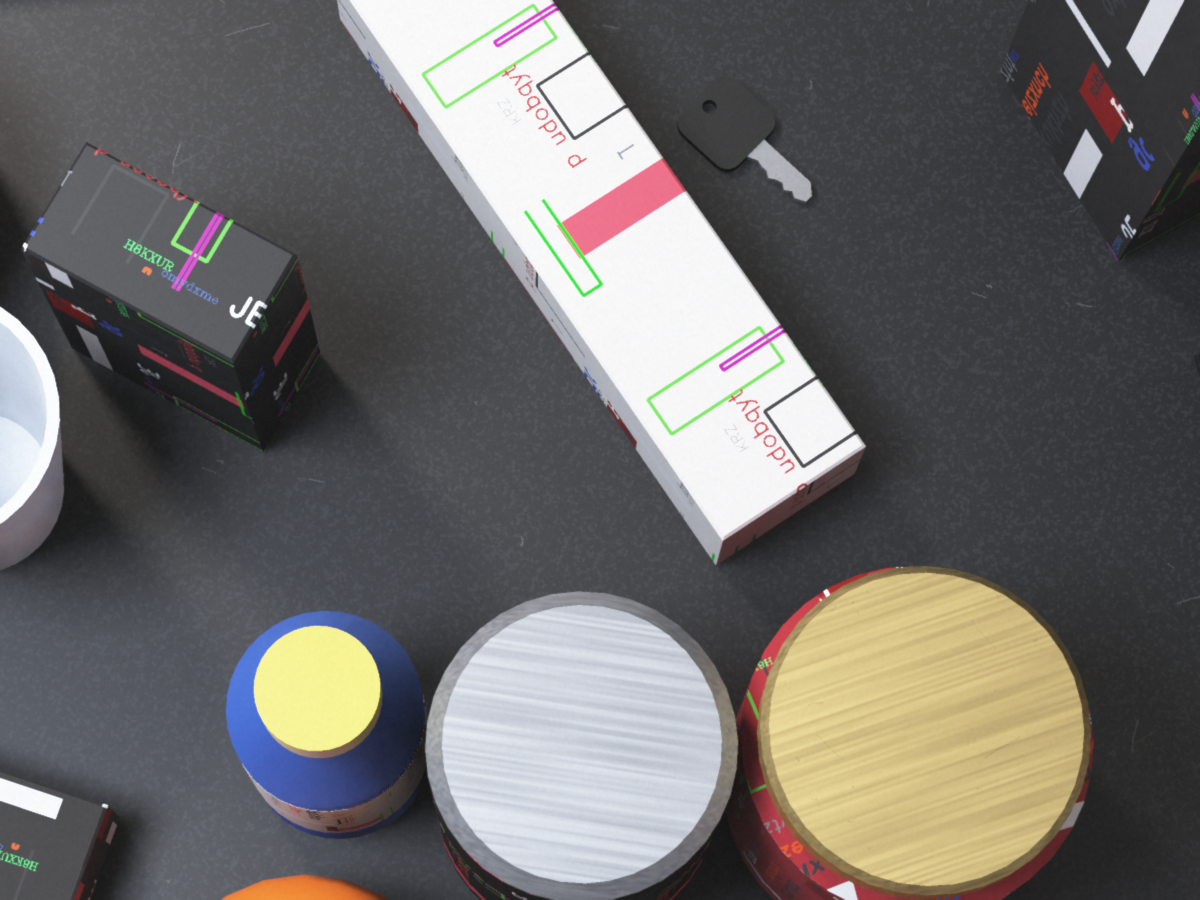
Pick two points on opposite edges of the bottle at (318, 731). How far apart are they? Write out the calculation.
Actual size ≈ 4.8 cm
Edges: (245, 768), (419, 681)
Size in pixels = √((419 − 245)² + (768 − 681)²) = 195 px
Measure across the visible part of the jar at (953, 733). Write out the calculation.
Actual size ≈ 8.5 cm
Edges: (737, 733), (1091, 733)
Size in pixels = 1091 − 737 = 354 px
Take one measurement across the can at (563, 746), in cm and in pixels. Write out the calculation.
Actual size ≈ 7.4 cm
Edges: (425, 746), (737, 746)
Size in pixels = 737 − 425 = 312 px
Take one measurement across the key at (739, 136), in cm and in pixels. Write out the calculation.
Actual size ≈ 4.2 cm
Edges: (697, 97), (808, 200)
Size in pixels = √((808 − 697)² + (200 − 97)²) = 151 px
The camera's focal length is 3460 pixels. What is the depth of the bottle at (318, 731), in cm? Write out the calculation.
Distance from the camera = focal length × actual size ÷ size in pixels = 3460 × 4.8 ÷ 195 = 85.2 cm
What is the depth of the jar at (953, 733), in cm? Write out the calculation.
Distance from the camera = focal length × actual size ÷ size in pixels = 3460 × 8.5 ÷ 354 = 83.1 cm
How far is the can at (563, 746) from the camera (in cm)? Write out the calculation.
Distance from the camera = focal length × actual size ÷ size in pixels = 3460 × 7.4 ÷ 312 = 82.1 cm
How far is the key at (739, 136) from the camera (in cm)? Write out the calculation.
Distance from the camera = focal length × actual size ÷ size in pixels = 3460 × 4.2 ÷ 151 = 96.2 cm
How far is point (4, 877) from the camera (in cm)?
88.8
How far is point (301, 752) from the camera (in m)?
0.828
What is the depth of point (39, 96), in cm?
96.4
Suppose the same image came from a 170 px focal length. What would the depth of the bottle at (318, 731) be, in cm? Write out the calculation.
Distance from the camera = focal length × actual size ÷ size in pixels = 170 × 4.8 ÷ 195 = 4.2 cm
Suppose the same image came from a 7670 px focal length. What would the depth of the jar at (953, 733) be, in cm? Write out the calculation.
Distance from the camera = focal length × actual size ÷ size in pixels = 7670 × 8.5 ÷ 354 = 184.2 cm
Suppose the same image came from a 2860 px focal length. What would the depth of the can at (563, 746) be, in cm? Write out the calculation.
Distance from the camera = focal length × actual size ÷ size in pixels = 2860 × 7.4 ÷ 312 = 67.8 cm
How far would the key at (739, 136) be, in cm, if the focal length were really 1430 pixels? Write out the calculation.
Distance from the camera = focal length × actual size ÷ size in pixels = 1430 × 4.2 ÷ 151 = 39.8 cm
